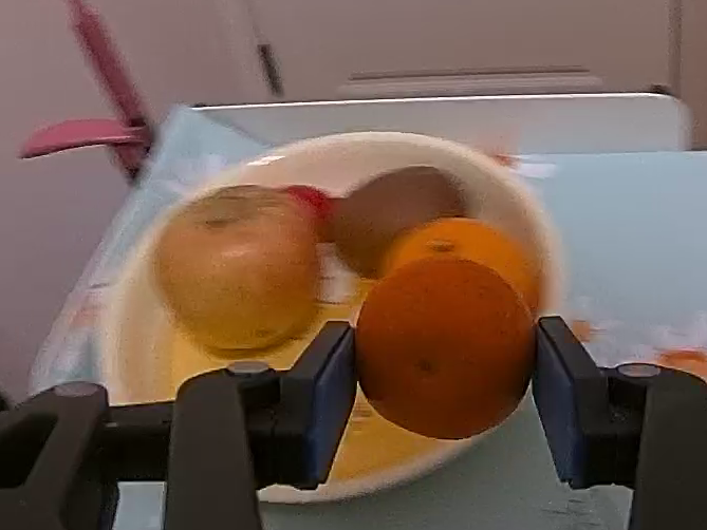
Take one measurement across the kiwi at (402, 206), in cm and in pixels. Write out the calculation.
Real size ≈ 6.2 cm
Edges: (337, 251), (448, 175)
Apparent size = √((448 - 337)² + (251 - 175)²) = 135 px
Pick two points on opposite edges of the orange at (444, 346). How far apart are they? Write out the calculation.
Real size ≈ 3.5 cm
Edges: (444, 256), (444, 438)
Apparent size = 438 - 256 = 182 px
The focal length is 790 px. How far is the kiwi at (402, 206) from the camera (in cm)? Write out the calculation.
Distance = focal length · real size / apparent size = 790 · 6.2 / 135 = 36.3 cm
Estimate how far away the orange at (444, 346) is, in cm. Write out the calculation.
Distance = focal length · real size / apparent size = 790 · 3.5 / 182 = 15.2 cm
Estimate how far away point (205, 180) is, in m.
0.409
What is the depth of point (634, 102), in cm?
39.2
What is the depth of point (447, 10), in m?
1.384
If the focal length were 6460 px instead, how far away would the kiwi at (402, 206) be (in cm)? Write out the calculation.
Distance = focal length · real size / apparent size = 6460 · 6.2 / 135 = 296.7 cm
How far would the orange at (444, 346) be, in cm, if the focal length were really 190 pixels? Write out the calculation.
Distance = focal length · real size / apparent size = 190 · 3.5 / 182 = 3.7 cm
